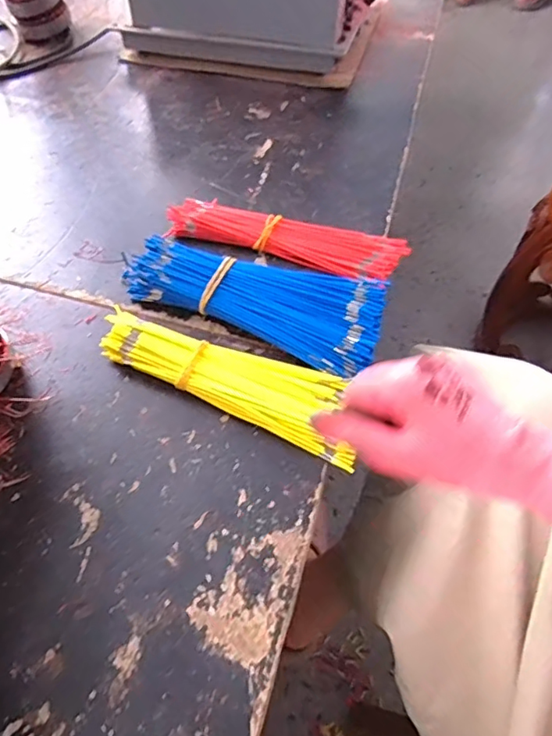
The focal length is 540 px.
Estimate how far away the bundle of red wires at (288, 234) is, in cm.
56.6
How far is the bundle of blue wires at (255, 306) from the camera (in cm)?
51.6
